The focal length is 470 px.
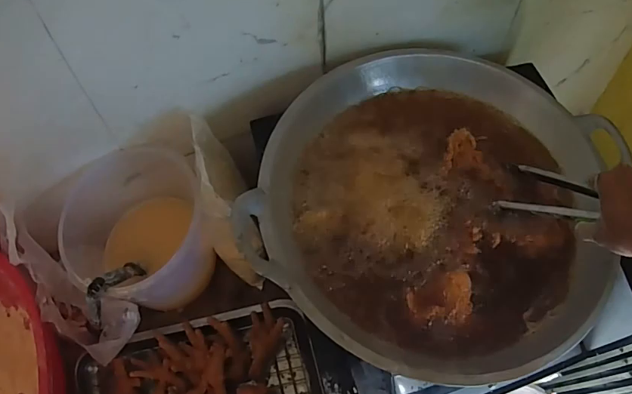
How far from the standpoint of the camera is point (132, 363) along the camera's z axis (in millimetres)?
617

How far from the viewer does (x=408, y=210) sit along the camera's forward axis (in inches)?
20.78

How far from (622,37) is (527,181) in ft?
1.532

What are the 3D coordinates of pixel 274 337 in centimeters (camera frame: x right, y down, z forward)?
(-5.9, 19.6, 62.9)

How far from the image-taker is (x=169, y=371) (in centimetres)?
59.9

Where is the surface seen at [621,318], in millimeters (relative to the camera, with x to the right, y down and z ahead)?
(420, 151, 521)

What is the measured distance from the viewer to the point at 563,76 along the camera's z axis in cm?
78.1

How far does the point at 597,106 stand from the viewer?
2.855 ft

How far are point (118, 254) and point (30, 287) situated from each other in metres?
0.175

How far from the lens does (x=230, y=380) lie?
58.8 cm

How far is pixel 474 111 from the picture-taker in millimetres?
607

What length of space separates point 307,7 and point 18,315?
668 millimetres

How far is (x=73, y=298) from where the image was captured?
1.871 feet

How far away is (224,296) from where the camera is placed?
692 mm

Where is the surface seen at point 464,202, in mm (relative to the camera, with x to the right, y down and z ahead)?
(176, 4, 534)
